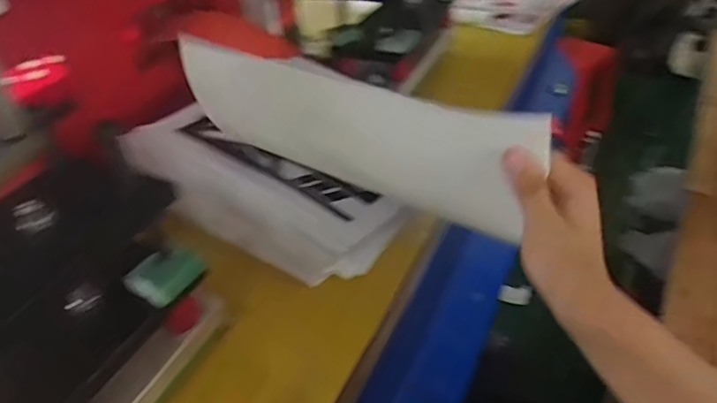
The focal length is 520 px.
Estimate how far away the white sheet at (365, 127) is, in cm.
40.9
